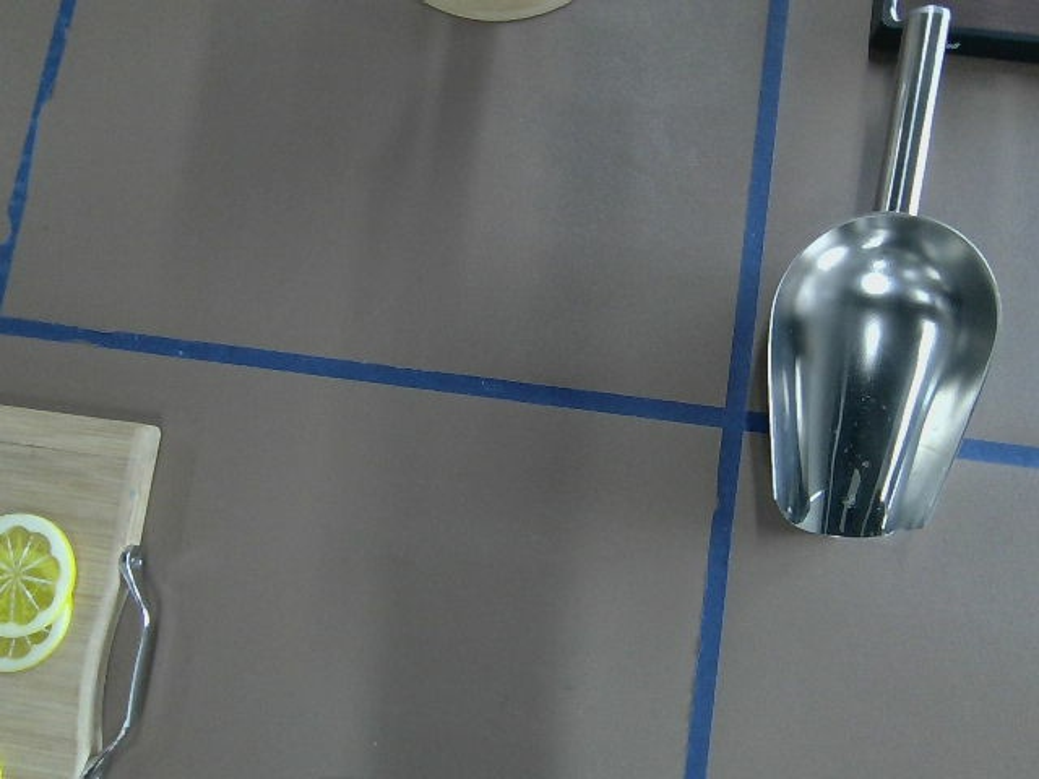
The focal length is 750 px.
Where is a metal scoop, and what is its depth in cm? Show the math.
Position in the image: (885, 309)
Edge pixels: (809, 247), (998, 310)
Size in pixels = √((998 − 809)² + (310 − 247)²) = 199 px
True size ≈ 8.6 cm
Depth = focal length × true size ÷ size in pixels = 750 × 8.6 ÷ 199 = 32.4 cm
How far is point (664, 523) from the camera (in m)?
0.367
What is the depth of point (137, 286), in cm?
40.5
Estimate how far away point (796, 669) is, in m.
0.354
